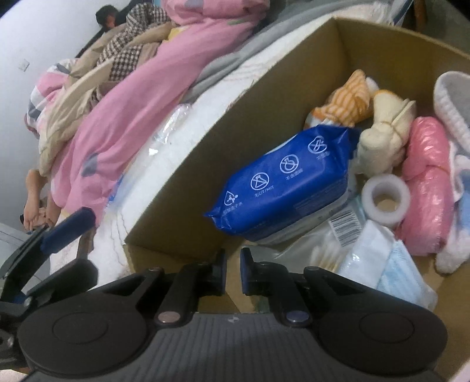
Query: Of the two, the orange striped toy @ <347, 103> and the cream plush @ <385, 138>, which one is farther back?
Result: The orange striped toy.
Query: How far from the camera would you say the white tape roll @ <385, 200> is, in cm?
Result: Around 15.7 centimetres.
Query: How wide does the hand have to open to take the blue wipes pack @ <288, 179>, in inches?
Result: Around 2.2 inches.
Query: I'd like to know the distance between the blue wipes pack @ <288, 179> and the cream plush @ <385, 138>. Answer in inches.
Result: Around 3.6 inches.
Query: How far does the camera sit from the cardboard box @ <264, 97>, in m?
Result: Around 0.168 metres.
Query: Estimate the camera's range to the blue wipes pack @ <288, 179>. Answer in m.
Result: Around 0.148 metres.
